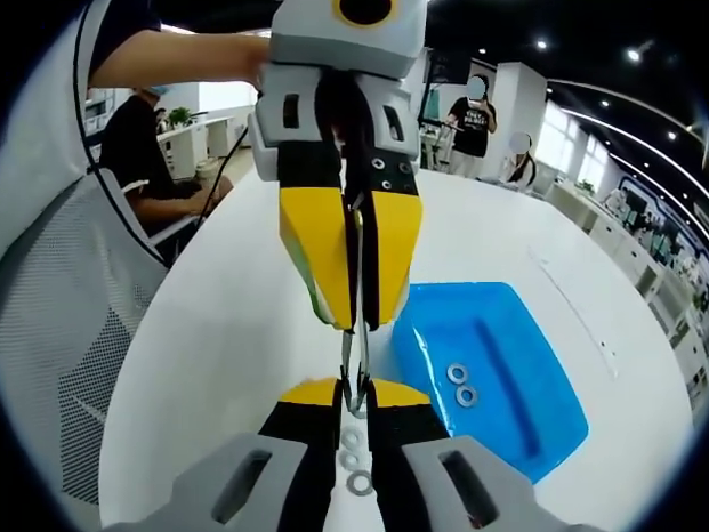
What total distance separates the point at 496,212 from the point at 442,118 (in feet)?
4.75

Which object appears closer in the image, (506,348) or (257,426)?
(257,426)

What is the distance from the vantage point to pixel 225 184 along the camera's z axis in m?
0.82

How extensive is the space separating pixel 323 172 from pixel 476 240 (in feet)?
1.21

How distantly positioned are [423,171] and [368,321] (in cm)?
71.4

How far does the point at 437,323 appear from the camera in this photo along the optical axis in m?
0.21

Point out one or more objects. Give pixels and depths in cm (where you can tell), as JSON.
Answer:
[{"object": "mesh chair", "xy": [58, 357]}, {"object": "blue container", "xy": [538, 414], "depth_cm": 12.9}]

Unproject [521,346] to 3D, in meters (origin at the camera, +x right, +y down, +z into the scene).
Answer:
(0.150, 0.072, 0.171)

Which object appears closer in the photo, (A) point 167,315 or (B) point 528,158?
(A) point 167,315

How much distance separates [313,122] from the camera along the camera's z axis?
8.5cm

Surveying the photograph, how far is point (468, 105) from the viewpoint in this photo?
5.507ft

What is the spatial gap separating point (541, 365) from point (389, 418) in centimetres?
16.4

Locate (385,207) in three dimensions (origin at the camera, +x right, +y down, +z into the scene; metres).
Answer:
(0.011, -0.021, 0.085)

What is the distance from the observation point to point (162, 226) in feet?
1.77

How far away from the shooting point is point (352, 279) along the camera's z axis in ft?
0.26

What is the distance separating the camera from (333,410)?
75mm

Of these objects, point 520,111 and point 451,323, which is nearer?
point 451,323

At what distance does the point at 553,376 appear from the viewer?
129 millimetres
